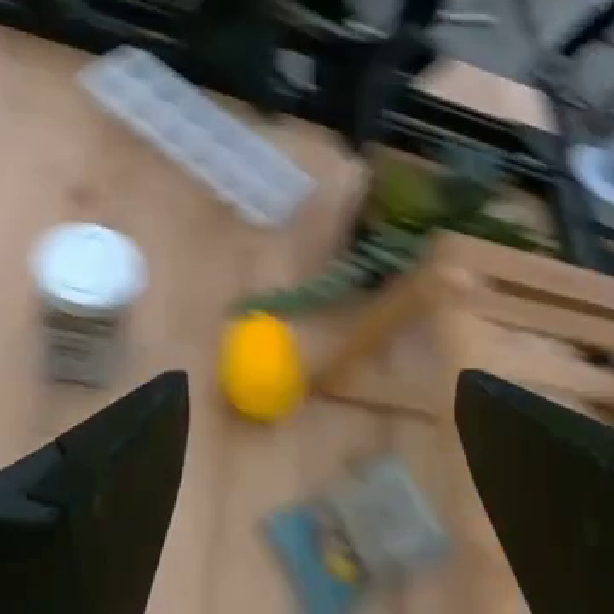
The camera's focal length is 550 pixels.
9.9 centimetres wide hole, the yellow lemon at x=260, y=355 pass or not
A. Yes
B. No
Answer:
A. Yes
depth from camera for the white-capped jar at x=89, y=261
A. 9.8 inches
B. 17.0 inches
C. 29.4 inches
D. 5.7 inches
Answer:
A. 9.8 inches
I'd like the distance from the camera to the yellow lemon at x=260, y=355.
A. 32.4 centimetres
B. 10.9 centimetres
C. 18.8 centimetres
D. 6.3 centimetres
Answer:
A. 32.4 centimetres
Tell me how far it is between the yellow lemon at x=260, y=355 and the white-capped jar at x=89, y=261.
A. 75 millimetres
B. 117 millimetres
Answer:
B. 117 millimetres
